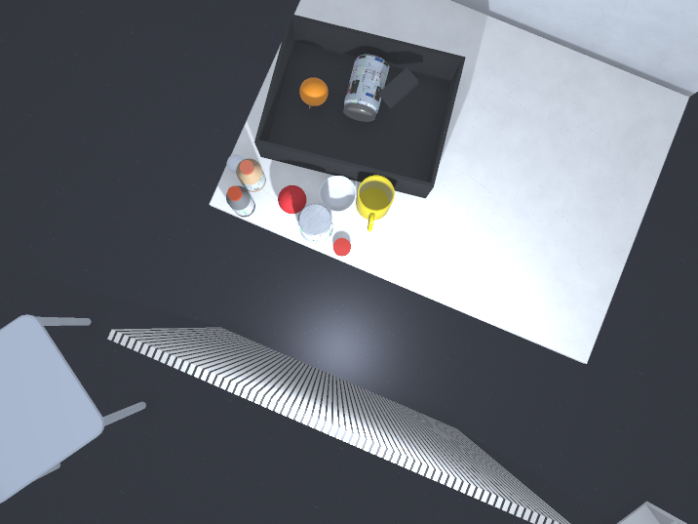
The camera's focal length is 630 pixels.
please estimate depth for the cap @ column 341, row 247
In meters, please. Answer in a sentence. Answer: The cap @ column 341, row 247 sits about 1.44 m away.
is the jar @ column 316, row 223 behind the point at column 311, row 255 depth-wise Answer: No.
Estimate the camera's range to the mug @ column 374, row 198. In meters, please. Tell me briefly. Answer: 1.47 m from the camera.
